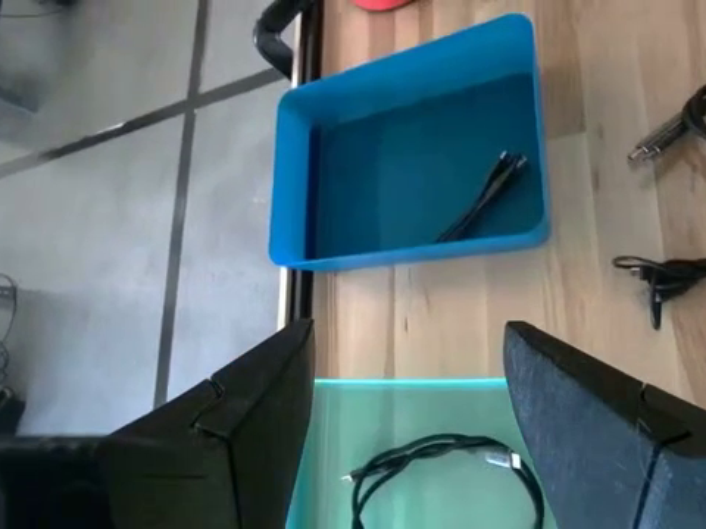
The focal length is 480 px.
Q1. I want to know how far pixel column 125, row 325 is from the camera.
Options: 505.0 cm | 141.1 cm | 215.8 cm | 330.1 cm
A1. 215.8 cm

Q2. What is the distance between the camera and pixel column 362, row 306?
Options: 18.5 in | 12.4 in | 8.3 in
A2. 18.5 in

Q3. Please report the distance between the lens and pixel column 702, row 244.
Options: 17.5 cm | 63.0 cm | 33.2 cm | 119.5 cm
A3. 33.2 cm

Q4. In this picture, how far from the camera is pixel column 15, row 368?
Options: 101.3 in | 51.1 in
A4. 101.3 in

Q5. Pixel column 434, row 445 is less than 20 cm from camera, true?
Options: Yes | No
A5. No

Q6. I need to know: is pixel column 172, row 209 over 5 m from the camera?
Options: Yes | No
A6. No

